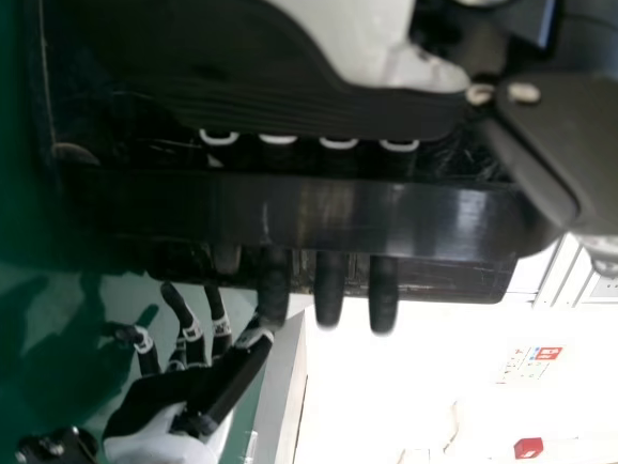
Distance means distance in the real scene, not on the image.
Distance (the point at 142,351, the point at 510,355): 76.3cm
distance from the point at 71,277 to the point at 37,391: 5.9cm
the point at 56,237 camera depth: 17.5cm
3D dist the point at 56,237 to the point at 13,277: 3.1cm
